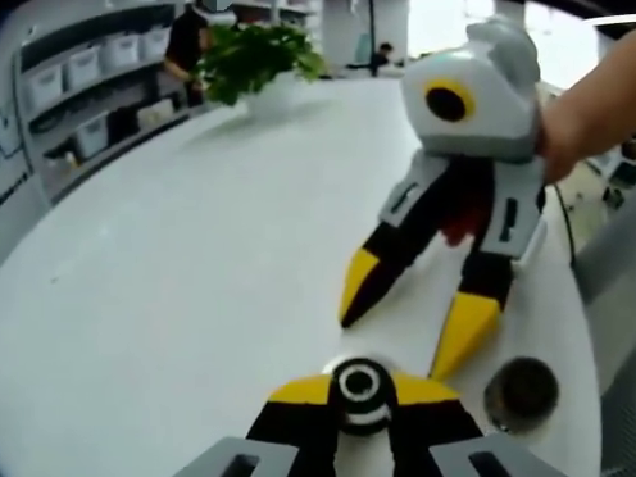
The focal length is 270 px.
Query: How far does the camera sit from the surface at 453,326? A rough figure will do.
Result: about 11 cm
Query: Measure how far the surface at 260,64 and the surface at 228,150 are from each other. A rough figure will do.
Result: about 25 cm
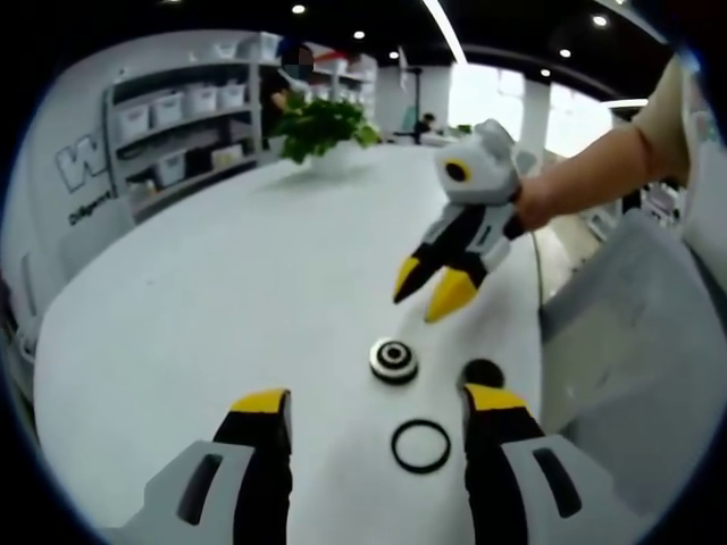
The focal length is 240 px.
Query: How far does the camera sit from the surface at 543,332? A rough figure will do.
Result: about 25 cm
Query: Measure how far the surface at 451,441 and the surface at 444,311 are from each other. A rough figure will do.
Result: about 11 cm
